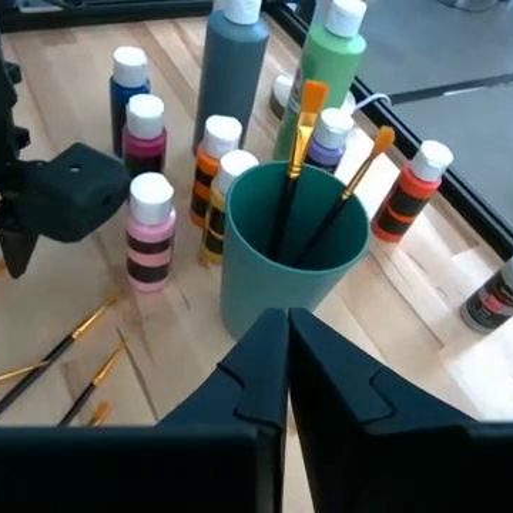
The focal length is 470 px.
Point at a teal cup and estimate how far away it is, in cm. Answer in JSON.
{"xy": [262, 284], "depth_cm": 26.7}
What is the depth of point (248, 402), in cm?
6.3
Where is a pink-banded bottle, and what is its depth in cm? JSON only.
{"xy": [151, 213], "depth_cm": 29.0}
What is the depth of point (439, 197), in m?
0.492
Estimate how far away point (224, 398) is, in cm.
6.5
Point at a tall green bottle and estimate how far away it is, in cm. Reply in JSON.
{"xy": [335, 43], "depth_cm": 36.8}
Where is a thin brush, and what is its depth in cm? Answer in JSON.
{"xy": [384, 143], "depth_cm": 26.9}
